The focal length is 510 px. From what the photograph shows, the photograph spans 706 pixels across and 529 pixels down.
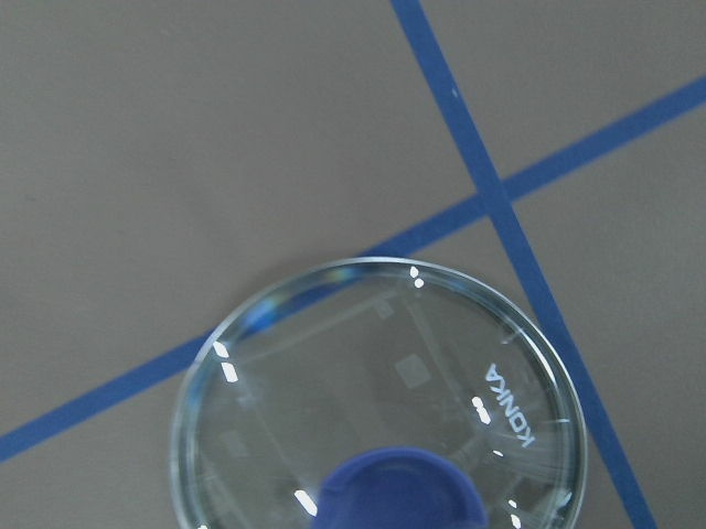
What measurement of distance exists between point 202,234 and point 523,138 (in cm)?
14.2

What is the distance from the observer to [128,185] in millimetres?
214

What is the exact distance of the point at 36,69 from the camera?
207mm

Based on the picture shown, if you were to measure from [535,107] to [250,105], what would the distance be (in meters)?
0.119

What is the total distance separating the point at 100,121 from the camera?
0.691 feet

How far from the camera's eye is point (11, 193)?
0.698 ft

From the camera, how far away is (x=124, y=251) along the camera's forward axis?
0.218 m

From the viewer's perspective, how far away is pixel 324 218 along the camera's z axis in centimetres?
21.9

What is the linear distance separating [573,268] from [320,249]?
0.111m

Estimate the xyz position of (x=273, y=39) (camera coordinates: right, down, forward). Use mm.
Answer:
(-33, -93, 209)

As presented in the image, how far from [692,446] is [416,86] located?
0.207m

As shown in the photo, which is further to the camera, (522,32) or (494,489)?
(494,489)

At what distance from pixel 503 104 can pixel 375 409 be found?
144 mm

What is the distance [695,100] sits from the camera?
218mm

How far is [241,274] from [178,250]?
2.8 cm

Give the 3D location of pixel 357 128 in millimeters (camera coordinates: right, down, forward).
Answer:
(2, -58, 215)

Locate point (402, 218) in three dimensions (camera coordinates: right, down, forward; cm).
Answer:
(2.1, -2.1, 22.0)

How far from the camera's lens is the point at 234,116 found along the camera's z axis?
0.212 m

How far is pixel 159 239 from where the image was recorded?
21.7 centimetres
